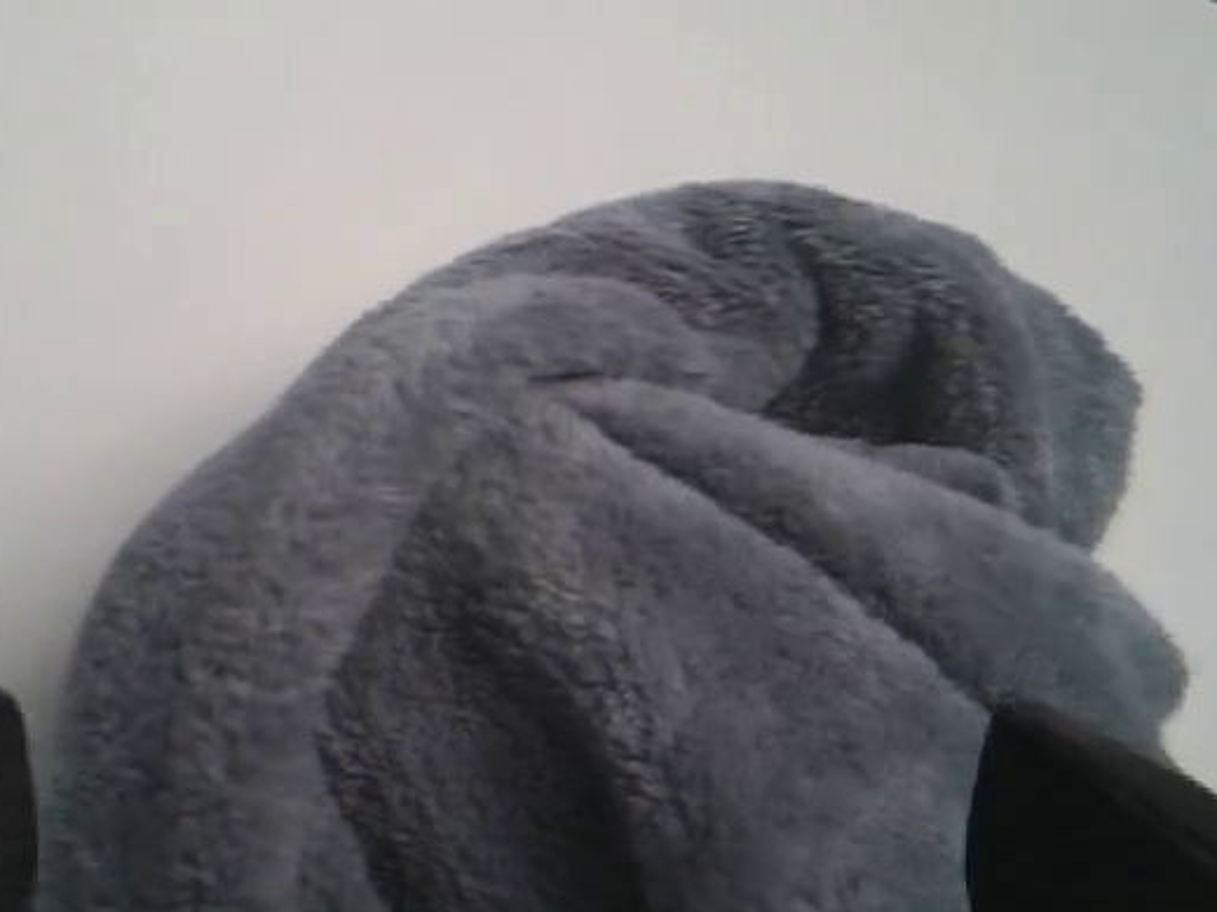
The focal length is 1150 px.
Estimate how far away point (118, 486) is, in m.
0.281
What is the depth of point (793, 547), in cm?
17.7
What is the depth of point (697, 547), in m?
0.170
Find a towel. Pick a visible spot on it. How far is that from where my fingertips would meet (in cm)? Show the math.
Where the fingertips would meet: pixel (503, 840), depth ~ 12.0 cm
Towel: pixel (528, 704), depth ~ 16.7 cm
Ahead = object depth - fingertip depth = 16.7 - 12.0 = 4.7 cm
Right of the fingertips ~ 0.4 cm
Down from the fingertips ~ -0.6 cm
Straight-line distance = sqrt(ahead**2 + right**2 + down**2) = sqrt(4.7**2 + 0.4**2 + (-0.6)**2) = 4.8 cm
